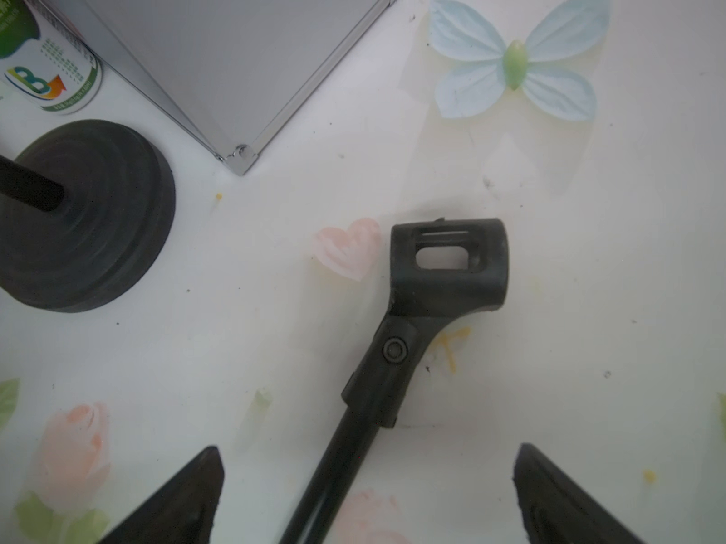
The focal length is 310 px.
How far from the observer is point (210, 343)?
0.518ft

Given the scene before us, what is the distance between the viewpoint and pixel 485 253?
4.74 inches

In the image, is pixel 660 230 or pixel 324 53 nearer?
pixel 660 230

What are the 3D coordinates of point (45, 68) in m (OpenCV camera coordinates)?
(-0.200, -0.120, 0.201)

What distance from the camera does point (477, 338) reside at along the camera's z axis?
0.461 feet

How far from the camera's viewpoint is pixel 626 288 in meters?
0.137

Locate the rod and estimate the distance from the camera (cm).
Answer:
[331,476], 12.3 cm

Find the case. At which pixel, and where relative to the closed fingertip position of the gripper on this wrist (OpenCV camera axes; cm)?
[223, 60], offset (-6.8, -14.7, 5.6)

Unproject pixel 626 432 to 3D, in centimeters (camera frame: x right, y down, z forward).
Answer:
(11.0, 6.2, 12.2)

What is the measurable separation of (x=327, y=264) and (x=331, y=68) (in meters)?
0.117

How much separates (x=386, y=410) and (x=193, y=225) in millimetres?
144

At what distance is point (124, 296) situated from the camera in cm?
17.2

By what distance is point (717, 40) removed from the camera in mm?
163

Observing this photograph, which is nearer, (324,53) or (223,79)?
(223,79)

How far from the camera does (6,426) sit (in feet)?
0.528

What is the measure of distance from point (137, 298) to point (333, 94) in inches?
6.17

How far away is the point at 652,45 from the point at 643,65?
0.043ft

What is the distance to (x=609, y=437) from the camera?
0.123 metres

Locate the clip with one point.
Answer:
(449, 264)

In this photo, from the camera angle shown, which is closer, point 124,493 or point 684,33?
point 124,493
